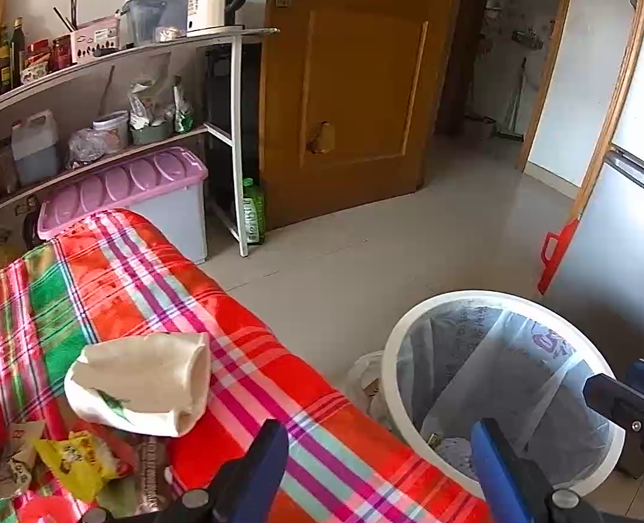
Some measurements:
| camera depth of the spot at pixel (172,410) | 0.16 m |
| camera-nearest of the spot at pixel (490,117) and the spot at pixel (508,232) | the spot at pixel (508,232) |
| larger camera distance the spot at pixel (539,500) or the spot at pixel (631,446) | the spot at pixel (631,446) |
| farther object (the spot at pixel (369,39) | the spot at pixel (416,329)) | the spot at pixel (369,39) |
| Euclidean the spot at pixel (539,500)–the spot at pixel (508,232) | 1.65 m |
